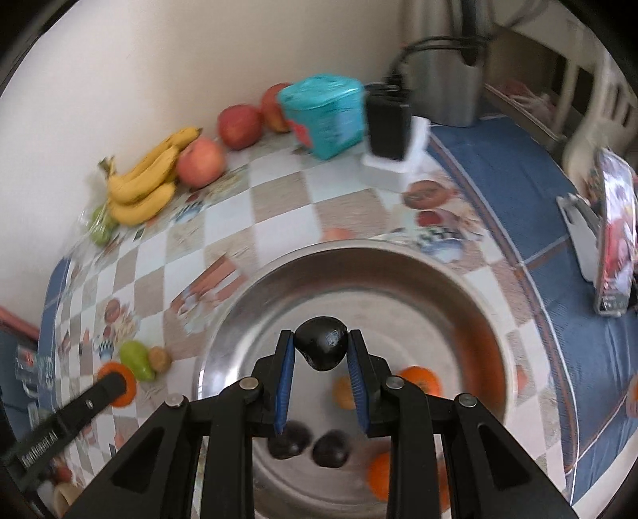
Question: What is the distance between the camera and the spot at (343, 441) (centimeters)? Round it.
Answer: about 14 cm

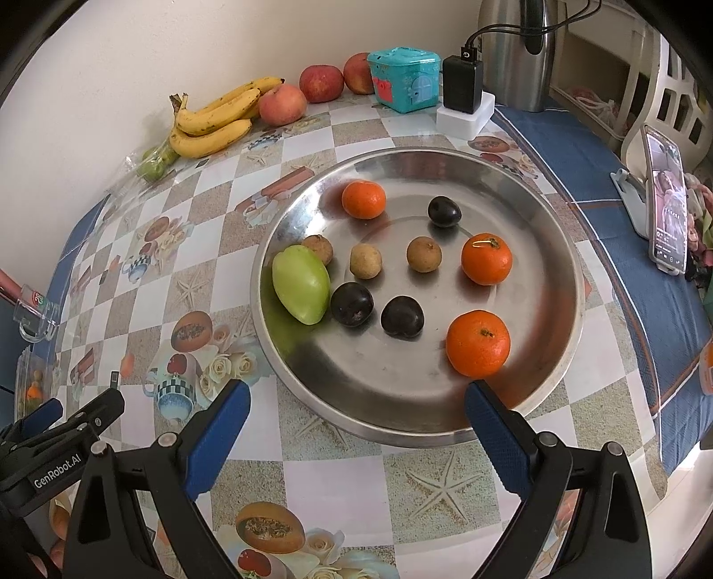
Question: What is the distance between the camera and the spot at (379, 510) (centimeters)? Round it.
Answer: about 13 cm

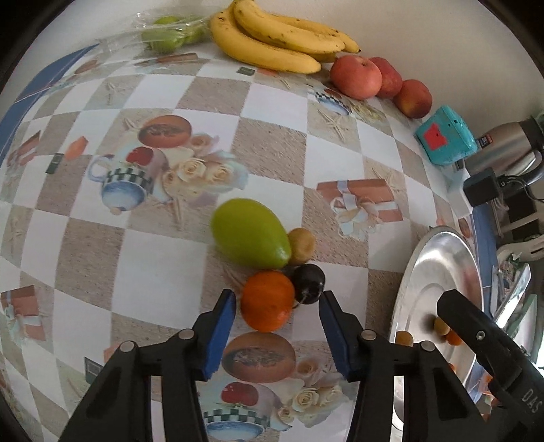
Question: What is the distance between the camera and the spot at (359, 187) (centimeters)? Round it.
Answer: about 19 cm

